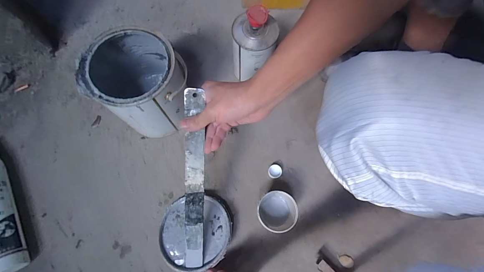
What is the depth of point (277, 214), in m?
0.479
